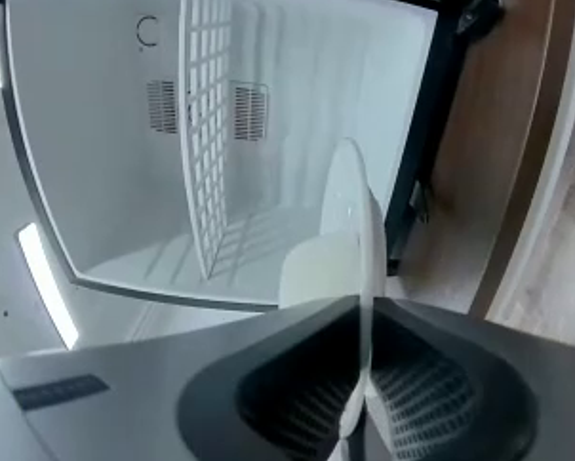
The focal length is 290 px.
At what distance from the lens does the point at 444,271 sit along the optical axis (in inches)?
10.07

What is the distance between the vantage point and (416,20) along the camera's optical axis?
17.9 centimetres

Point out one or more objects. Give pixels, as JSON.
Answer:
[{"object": "plate", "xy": [356, 235]}]

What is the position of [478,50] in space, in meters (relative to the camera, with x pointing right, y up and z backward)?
(0.158, 0.151, -0.175)

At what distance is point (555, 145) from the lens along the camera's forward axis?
0.14 metres

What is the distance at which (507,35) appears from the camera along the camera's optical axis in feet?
0.45

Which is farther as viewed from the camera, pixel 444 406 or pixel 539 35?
pixel 539 35

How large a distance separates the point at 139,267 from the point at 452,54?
0.49 m

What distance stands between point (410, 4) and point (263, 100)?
0.991 feet

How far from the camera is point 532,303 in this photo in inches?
34.15

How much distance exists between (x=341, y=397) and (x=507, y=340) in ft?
0.22

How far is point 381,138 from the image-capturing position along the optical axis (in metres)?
0.29

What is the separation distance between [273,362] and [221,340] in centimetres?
1.8

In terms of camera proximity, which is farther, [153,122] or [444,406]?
[153,122]

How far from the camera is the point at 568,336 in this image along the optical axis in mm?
682

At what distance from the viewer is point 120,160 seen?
1.510 ft

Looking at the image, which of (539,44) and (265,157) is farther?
(265,157)

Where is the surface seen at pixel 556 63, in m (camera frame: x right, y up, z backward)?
(0.171, 0.103, -0.111)
